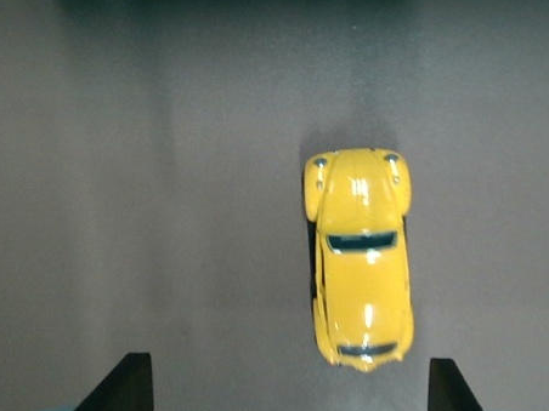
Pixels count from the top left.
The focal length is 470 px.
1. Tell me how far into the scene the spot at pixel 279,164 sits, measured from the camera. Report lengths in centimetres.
22.7cm.
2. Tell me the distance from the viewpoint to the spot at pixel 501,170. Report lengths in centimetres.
21.7cm.
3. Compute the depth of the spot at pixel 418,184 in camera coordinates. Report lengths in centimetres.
22.2cm.
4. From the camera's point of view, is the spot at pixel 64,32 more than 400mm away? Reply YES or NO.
NO.
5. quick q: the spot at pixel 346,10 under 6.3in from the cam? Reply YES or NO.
NO.
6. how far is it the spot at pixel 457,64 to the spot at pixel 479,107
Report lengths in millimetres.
22mm.
